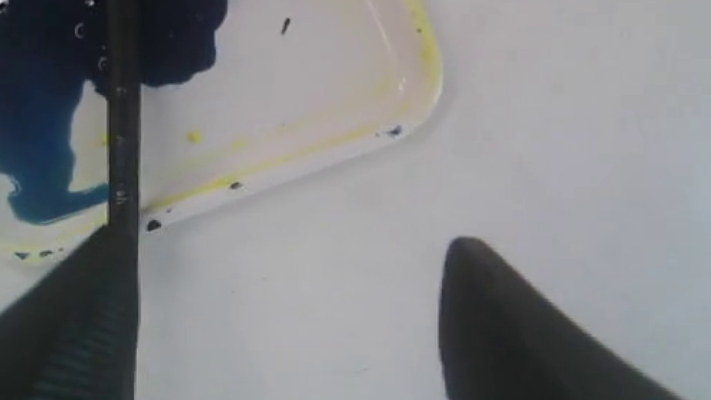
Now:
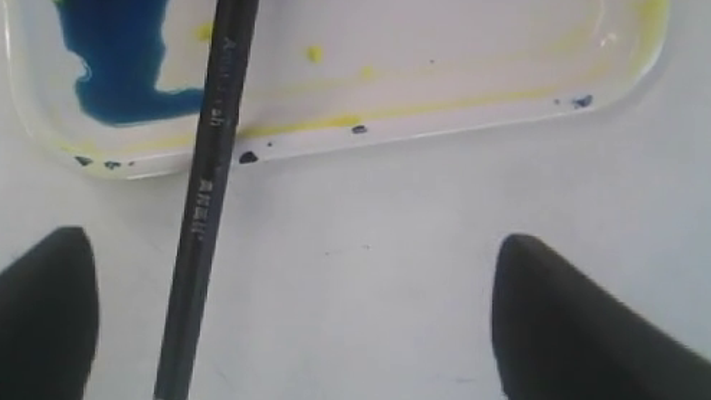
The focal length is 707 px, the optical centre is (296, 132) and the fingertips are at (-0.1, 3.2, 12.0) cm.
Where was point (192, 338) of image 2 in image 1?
[129, 377]
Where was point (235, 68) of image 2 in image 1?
[129, 157]
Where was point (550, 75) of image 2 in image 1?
[368, 117]
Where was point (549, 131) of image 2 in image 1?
[378, 159]
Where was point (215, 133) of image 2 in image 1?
[122, 209]
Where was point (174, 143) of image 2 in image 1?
[93, 226]
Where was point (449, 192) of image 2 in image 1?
[317, 220]
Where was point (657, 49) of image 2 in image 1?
[439, 84]
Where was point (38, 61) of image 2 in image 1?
out of view
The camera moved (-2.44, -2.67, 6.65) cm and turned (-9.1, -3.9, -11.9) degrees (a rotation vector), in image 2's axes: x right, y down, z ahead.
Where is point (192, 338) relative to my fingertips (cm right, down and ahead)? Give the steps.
Same point in image 1: (129, 377)
Lens distortion: small
With the camera's turn undone = (129, 377) rotated by (9.1, 3.9, 11.9) degrees = (151, 223)
Shift in y = 223 - 338 = -115 px
Pixels from centre = 223 - 132 = 91 px
Depth = (focal length × move down - pixels from centre × move ahead) / shift = (707 × (-2.67) - 91 × 6.65) / (-115) = (-1887.69 - 605.15) / (-115) = -2492.84 / (-115) = 21.7 cm
Right of the camera = (x - centre x) × depth / focal length = (192 - 296) × 21.7 / 707 = -3.2 cm
Down from the camera = (y - centre y) × depth / focal length = (338 - 132) × 21.7 / 707 = 6.3 cm
Offset = (right, down, depth) - fingertips = (-3.2, 6.3, 21.7) - (-0.1, 3.2, 12.0) = (-3.1, 3.1, 9.7) cm
Between the fingers? no
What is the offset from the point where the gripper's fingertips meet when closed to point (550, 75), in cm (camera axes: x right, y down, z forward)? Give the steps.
Same point in image 1: (368, 117)
Lens distortion: small
With the camera's turn undone = (368, 117) rotated by (9.1, 3.9, 11.9) degrees = (432, 24)
Shift in x = 432 - 550 = -118 px
Pixels from centre = 432 - 296 = 136 px
Depth = (focal length × move right - pixels from centre × move ahead) / shift = (707 × (-2.44) - 136 × 6.65) / (-118) = (-1725.08 - 904.4) / (-118) = -2629.48 / (-118) = 22.3 cm
Right of the camera = (x - centre x) × depth / focal length = (550 - 296) × 22.3 / 707 = 8.0 cm
Down from the camera = (y - centre y) × depth / focal length = (75 - 132) × 22.3 / 707 = -1.8 cm
Offset = (right, down, depth) - fingertips = (8.0, -1.8, 22.3) - (-0.1, 3.2, 12.0) = (8.1, -5.0, 10.3) cm
Between the fingers? no
